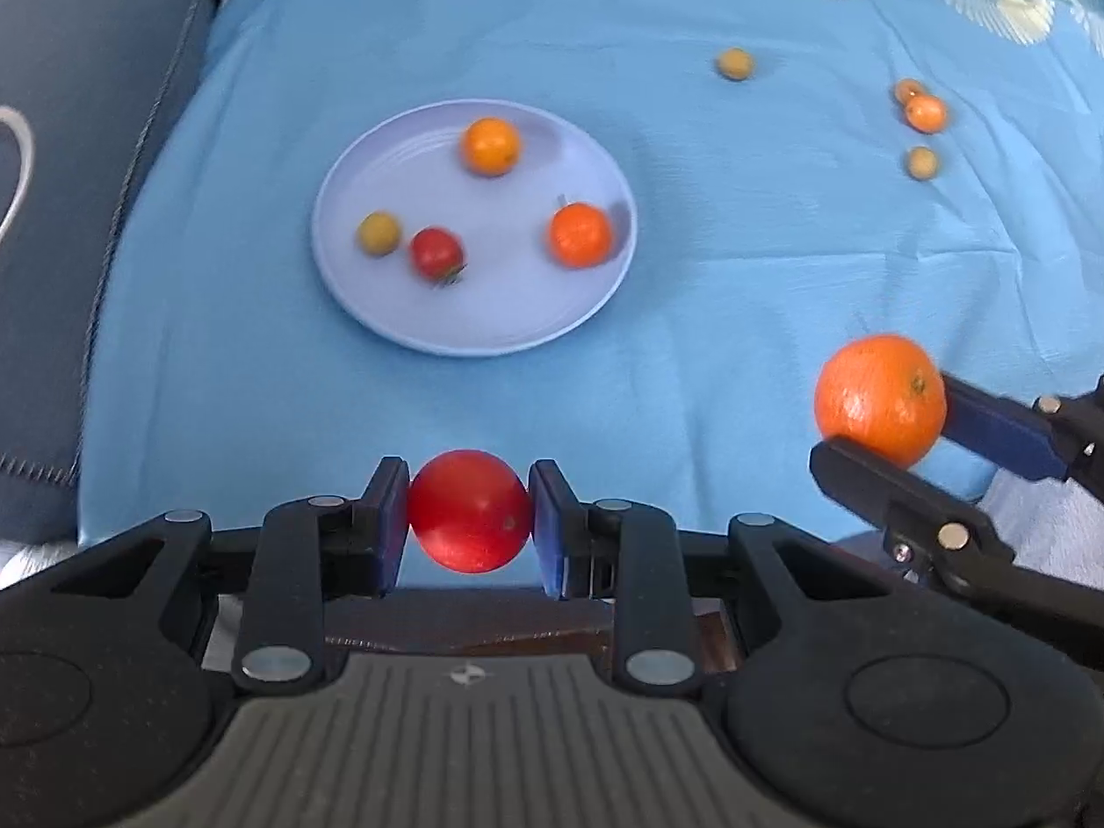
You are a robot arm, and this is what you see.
**For a two-finger grasp, how wide is the plate? Answer in inches.**
About 7.8in

**Estimate the true distance between the plate at 513,298 and the blue cloth at 962,247. Answer in inches.**
About 13.9in

